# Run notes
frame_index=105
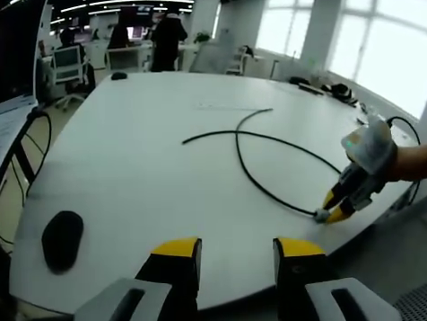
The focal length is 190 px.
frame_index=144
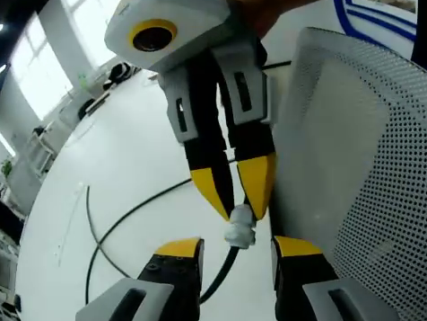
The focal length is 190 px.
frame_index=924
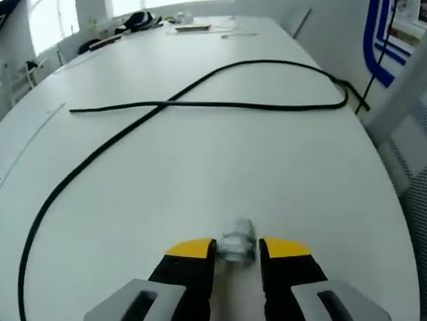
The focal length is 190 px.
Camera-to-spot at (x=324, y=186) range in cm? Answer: 14.6 centimeters
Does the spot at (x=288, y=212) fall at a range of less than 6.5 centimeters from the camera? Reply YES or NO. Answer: NO
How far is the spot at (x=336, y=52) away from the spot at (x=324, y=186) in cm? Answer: 244.4 centimeters
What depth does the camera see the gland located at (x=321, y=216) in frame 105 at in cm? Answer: 29.0 centimeters
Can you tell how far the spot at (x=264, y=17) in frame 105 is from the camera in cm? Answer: 317.9 centimeters
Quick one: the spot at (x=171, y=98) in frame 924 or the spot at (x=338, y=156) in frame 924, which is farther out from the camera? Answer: The spot at (x=171, y=98) in frame 924
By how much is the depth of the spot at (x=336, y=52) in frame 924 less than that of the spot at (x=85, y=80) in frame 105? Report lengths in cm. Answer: 64.1 centimeters
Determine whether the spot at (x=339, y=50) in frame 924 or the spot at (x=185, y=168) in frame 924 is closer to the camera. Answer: The spot at (x=185, y=168) in frame 924
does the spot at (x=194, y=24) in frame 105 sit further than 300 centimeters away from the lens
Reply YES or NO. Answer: YES
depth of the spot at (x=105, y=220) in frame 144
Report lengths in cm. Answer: 38.2 centimeters
